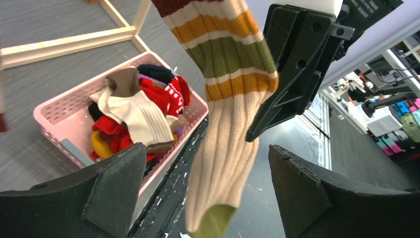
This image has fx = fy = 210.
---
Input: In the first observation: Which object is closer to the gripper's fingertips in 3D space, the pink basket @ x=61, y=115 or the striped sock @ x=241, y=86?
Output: striped sock
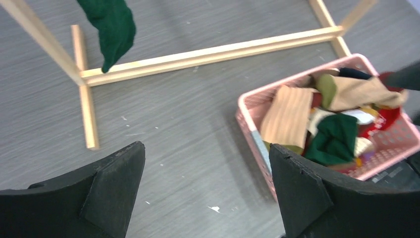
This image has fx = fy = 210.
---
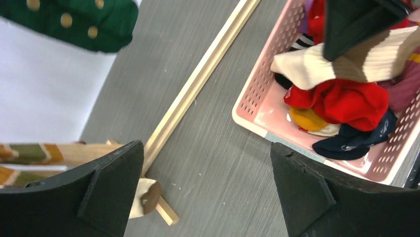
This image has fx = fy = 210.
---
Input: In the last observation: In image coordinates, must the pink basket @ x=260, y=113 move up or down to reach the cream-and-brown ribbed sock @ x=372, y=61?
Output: up
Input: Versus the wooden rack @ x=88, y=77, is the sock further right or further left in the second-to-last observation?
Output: right
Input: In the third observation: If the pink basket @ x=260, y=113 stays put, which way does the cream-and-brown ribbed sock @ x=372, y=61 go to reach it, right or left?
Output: left
